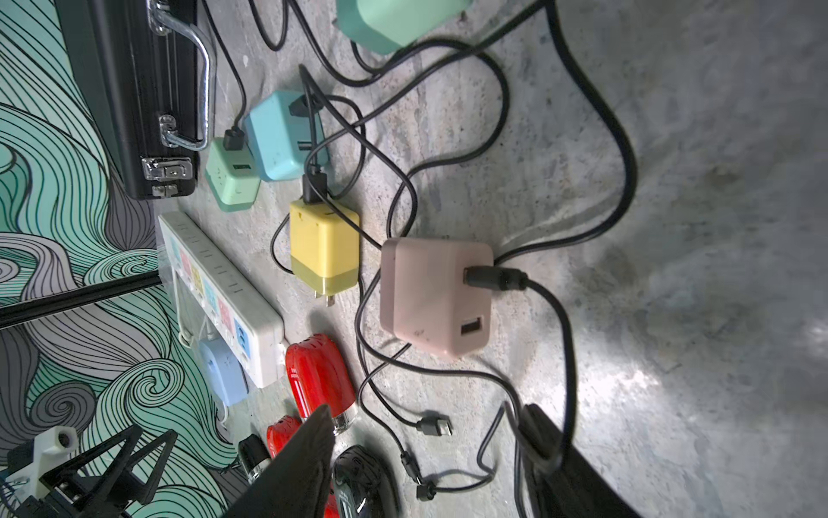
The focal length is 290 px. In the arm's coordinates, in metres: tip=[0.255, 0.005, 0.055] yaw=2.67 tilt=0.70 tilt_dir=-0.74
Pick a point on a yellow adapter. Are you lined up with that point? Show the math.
Yellow adapter: at (323, 238)
Where the gripper would land, going straight down: (497, 343)
Gap right in the picture ≈ -0.093 m
Gap up in the picture ≈ 0.038 m
Picture right, in the arm's axes = (cos(yaw), sin(yaw)) = (cos(2.67), sin(2.67)) = (-0.891, 0.454)
Picture up, in the arm's axes = (-sin(yaw), cos(yaw)) = (-0.454, -0.891)
Move = gap right * picture right + gap up * picture up = -0.093 * (-0.891, 0.454) + 0.038 * (-0.454, -0.891) = (0.066, -0.076) m
Goal = tip + move = (0.255, 0.005) + (0.066, -0.076) = (0.321, -0.071) m
Distance to move = sqrt(0.066^2 + (-0.076)^2) = 0.101 m
Lined up (within 0.02 m)? 0.101 >= 0.02, so no
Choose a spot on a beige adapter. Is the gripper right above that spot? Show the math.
Beige adapter: at (435, 311)
Where the gripper would land, going straight down: (497, 343)
Gap right in the picture ≈ -0.010 m
Gap up in the picture ≈ 0.026 m
Picture right, in the arm's axes = (cos(yaw), sin(yaw)) = (cos(2.67), sin(2.67)) = (-0.891, 0.454)
Picture up, in the arm's axes = (-sin(yaw), cos(yaw)) = (-0.454, -0.891)
Move = gap right * picture right + gap up * picture up = -0.010 * (-0.891, 0.454) + 0.026 * (-0.454, -0.891) = (-0.003, -0.028) m
Goal = tip + move = (0.255, 0.005) + (-0.003, -0.028) = (0.252, -0.023) m
Distance to move = sqrt((-0.003)^2 + (-0.028)^2) = 0.028 m
Lined up (within 0.02 m)? 0.028 >= 0.02, so no
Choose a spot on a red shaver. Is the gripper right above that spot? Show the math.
Red shaver: at (317, 371)
Where the gripper would land, going straight down: (497, 343)
Gap right in the picture ≈ -0.126 m
Gap up in the picture ≈ -0.062 m
Picture right, in the arm's axes = (cos(yaw), sin(yaw)) = (cos(2.67), sin(2.67)) = (-0.891, 0.454)
Picture up, in the arm's axes = (-sin(yaw), cos(yaw)) = (-0.454, -0.891)
Move = gap right * picture right + gap up * picture up = -0.126 * (-0.891, 0.454) + (-0.062) * (-0.454, -0.891) = (0.140, -0.002) m
Goal = tip + move = (0.255, 0.005) + (0.140, -0.002) = (0.395, 0.003) m
Distance to move = sqrt(0.140^2 + (-0.002)^2) = 0.140 m
Lined up (within 0.02 m)? 0.140 >= 0.02, so no
